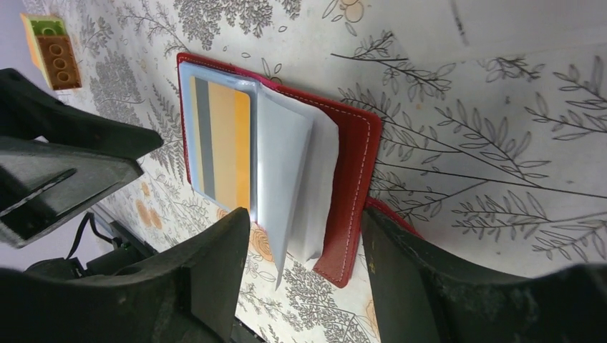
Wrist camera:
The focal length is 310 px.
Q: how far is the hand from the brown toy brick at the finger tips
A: The brown toy brick is 41.3 centimeters away.
